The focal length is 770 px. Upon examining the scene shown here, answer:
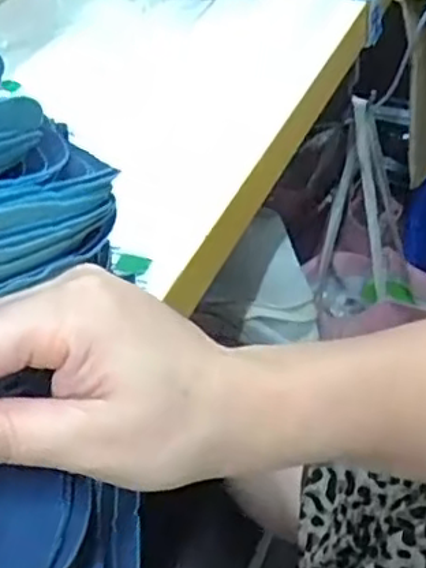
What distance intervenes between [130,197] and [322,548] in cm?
43.2

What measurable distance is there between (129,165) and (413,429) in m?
0.57

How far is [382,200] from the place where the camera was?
0.86 metres

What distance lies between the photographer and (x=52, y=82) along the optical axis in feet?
2.35

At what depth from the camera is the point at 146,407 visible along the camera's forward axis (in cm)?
23.0

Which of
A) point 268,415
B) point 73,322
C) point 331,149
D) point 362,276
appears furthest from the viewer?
point 362,276

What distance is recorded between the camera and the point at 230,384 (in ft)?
0.81

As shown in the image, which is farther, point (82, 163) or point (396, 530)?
point (396, 530)

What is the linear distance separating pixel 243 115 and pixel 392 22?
172 mm

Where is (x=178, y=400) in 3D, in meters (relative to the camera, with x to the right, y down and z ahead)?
(-0.010, 0.035, 0.234)

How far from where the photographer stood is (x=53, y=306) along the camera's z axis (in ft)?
0.74

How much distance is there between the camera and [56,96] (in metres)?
0.73

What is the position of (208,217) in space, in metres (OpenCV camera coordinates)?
(-0.005, -0.073, 0.852)

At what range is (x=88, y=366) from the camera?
0.23 metres

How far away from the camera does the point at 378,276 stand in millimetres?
891

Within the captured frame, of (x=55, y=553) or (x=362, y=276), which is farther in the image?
(x=362, y=276)

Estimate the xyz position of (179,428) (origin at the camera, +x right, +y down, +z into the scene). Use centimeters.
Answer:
(-1.0, 4.4, 23.7)

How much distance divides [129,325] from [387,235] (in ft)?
2.42

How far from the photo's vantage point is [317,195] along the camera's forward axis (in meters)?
0.84

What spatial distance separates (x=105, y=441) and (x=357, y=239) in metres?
0.72

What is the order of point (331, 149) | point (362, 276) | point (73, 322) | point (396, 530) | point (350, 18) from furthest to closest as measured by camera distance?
point (362, 276)
point (331, 149)
point (350, 18)
point (396, 530)
point (73, 322)

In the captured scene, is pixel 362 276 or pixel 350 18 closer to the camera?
pixel 350 18

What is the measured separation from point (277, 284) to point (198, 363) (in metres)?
0.45
